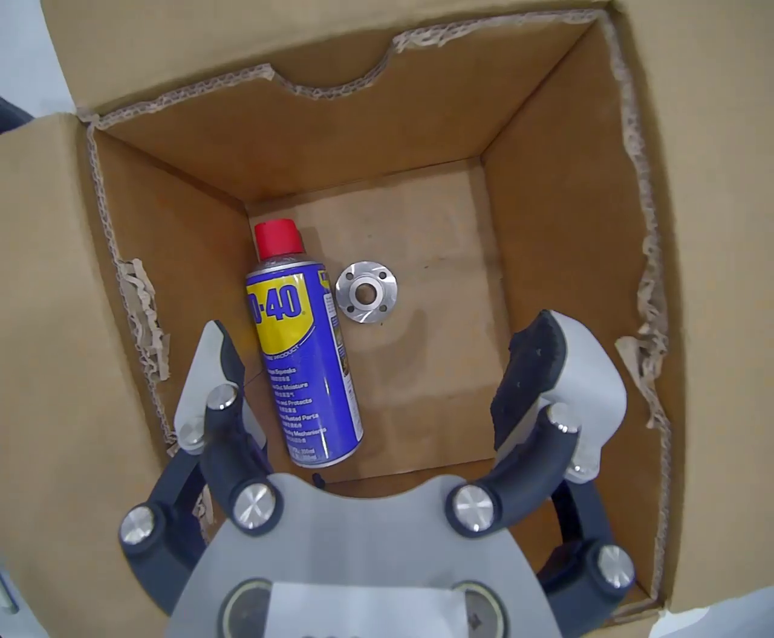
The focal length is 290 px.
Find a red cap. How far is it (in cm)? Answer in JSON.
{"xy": [279, 238], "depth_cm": 21.8}
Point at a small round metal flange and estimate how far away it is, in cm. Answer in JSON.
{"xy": [367, 292], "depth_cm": 26.2}
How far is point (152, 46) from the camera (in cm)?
10.3
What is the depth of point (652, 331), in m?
0.118
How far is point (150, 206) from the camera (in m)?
0.147
